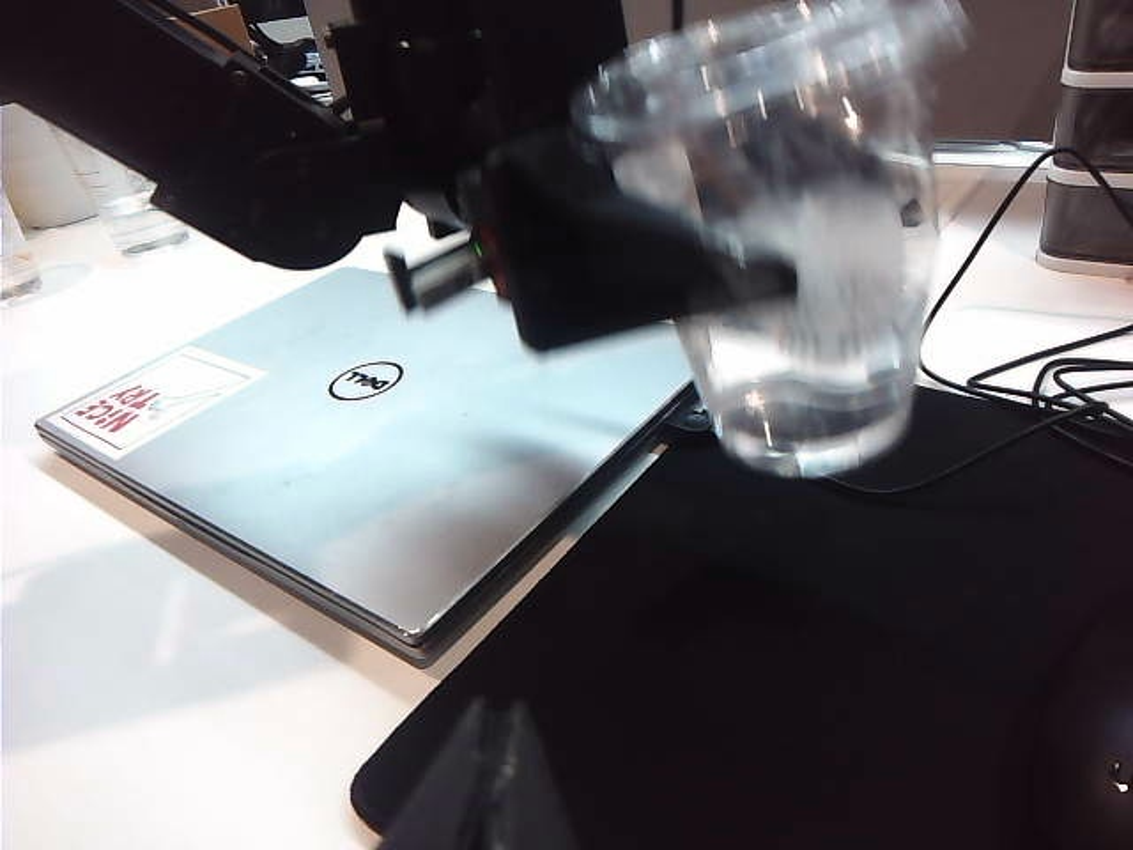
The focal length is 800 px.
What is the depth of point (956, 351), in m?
0.403
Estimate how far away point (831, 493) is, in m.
0.317
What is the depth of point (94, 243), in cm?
82.8
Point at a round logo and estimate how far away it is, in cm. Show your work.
Pixel: (363, 381)
Opposite edges: (329, 393), (401, 369)
Apparent span = √((401 - 329)² + (393 - 369)²) = 76 px
True span ≈ 4.0 cm
Depth = focal length · true span / apparent span = 800 · 4.0 / 76 = 42.1 cm
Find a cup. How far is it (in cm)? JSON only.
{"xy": [772, 124], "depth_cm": 18.9}
